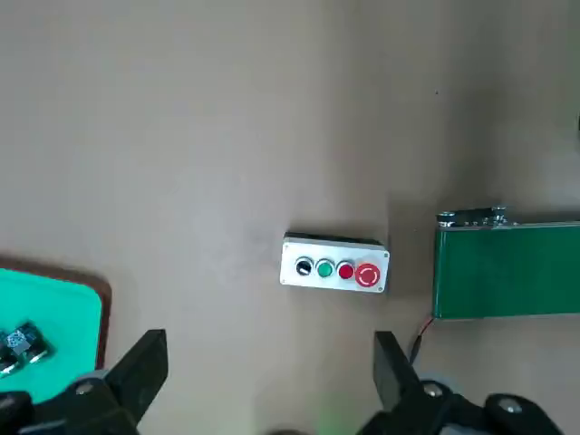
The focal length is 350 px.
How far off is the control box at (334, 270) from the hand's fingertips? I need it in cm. Looks like 41 cm.
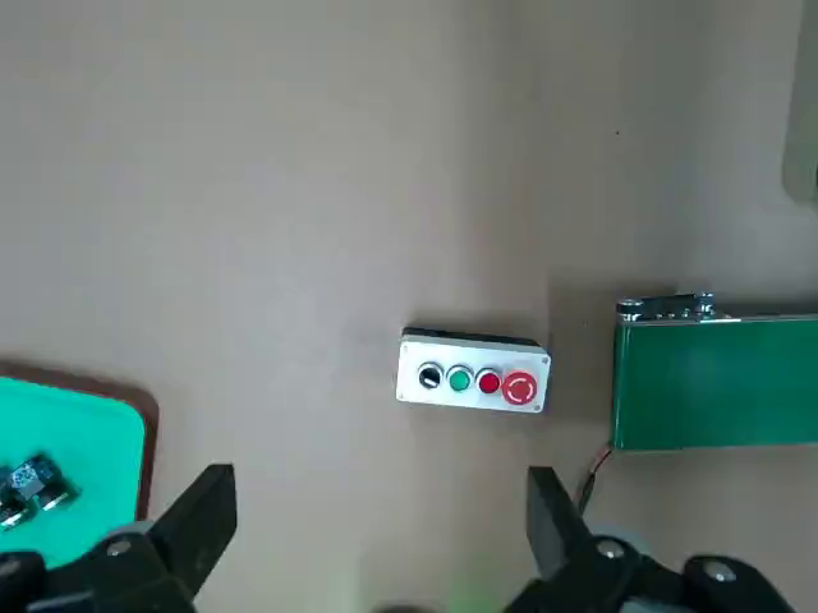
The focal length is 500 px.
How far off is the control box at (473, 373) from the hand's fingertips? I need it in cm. Looks like 41 cm.
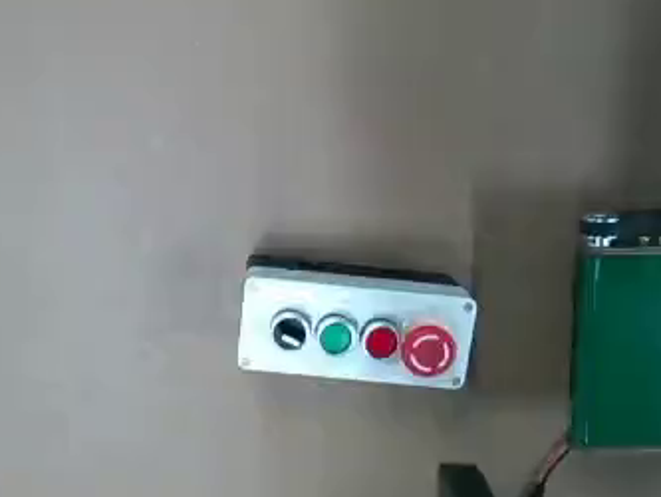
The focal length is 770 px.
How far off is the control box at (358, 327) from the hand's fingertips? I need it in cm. Looks like 41 cm.
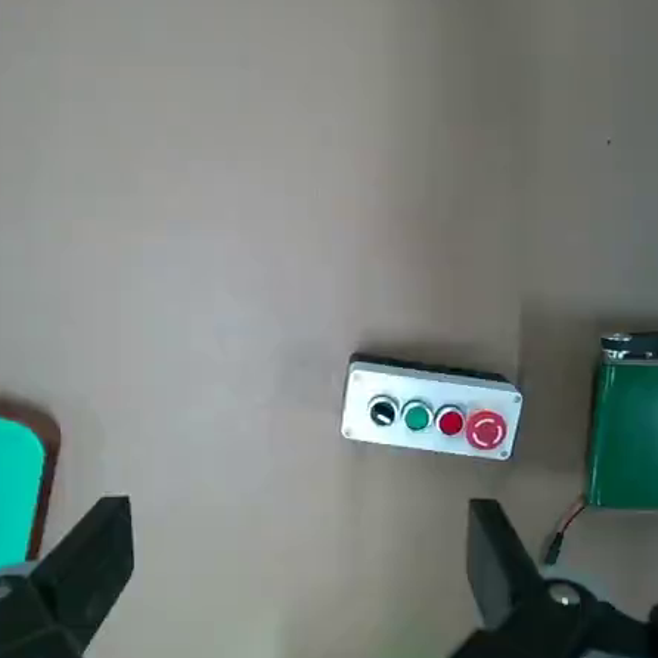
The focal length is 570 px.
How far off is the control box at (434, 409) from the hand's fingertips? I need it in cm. Looks like 41 cm.
